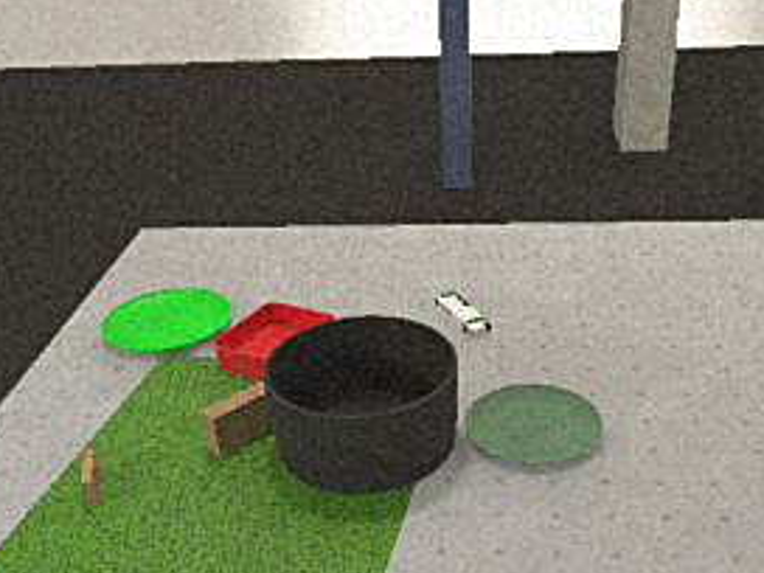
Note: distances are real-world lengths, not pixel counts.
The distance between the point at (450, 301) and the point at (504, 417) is 24.6 centimetres.
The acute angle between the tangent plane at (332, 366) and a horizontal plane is 87°.
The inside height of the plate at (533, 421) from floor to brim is 0.8 centimetres.
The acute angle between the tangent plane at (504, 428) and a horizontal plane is 0°.
